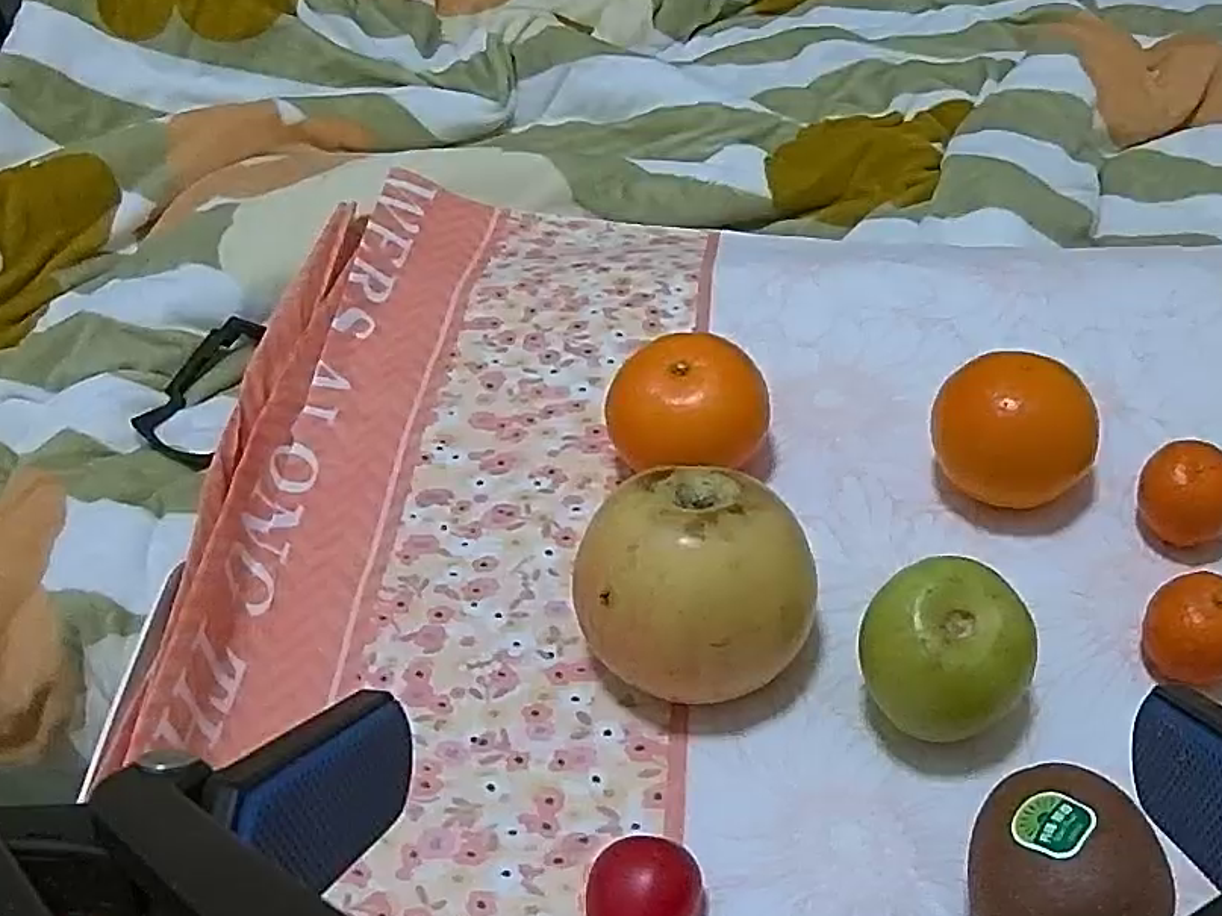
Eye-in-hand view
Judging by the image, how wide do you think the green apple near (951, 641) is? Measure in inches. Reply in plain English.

Edge to edge, the green apple near (951, 641) spans 2.0 in.

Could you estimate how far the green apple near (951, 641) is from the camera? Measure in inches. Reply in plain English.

The green apple near (951, 641) lies at roughly 12.0 in from the camera.

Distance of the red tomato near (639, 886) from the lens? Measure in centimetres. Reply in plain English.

The camera is separated from the red tomato near (639, 886) by 27.3 cm.

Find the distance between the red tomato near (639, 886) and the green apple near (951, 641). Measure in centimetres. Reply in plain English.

distance from the red tomato near (639, 886) to the green apple near (951, 641) is roughly 10.7 cm

